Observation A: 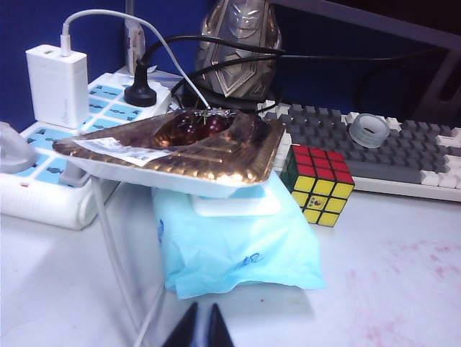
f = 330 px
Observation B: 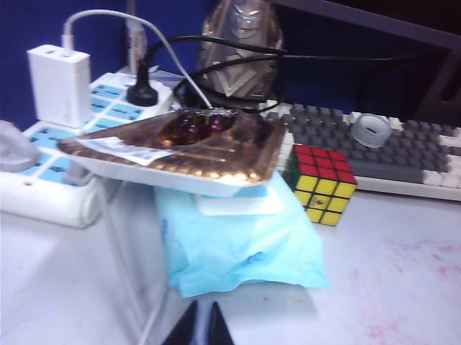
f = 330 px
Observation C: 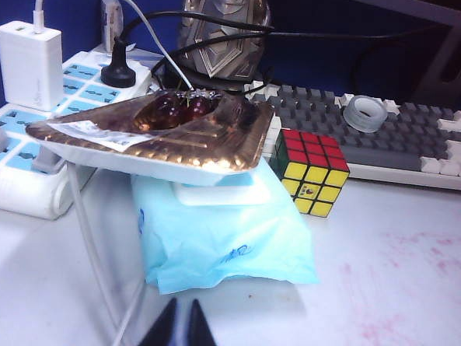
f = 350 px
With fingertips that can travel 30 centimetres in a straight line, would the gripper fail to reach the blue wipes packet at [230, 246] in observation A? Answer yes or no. no
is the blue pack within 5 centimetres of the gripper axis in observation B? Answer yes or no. no
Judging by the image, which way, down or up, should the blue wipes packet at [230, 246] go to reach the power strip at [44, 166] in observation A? up
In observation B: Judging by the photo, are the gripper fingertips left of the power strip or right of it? right
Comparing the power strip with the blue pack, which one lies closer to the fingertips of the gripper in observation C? blue pack
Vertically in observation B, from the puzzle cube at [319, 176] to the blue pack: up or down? down
